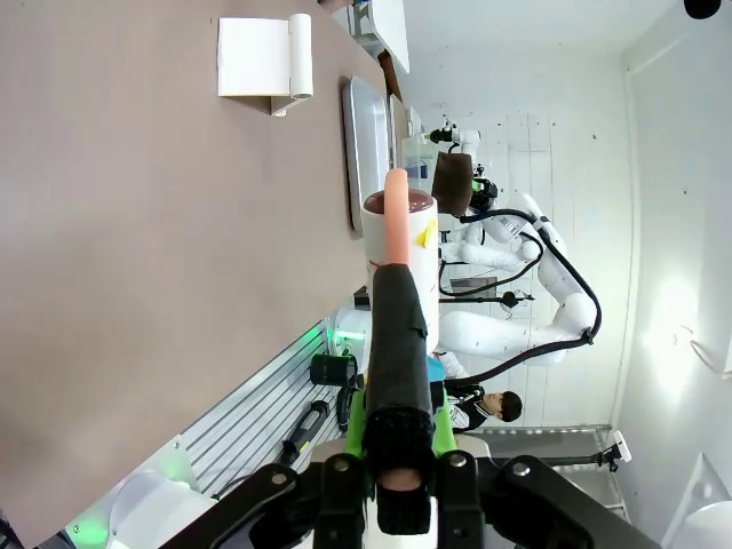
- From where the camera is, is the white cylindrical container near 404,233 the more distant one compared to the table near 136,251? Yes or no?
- No
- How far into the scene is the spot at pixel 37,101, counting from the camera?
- Approximately 205 millimeters
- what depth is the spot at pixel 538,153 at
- Approximately 3437 millimeters
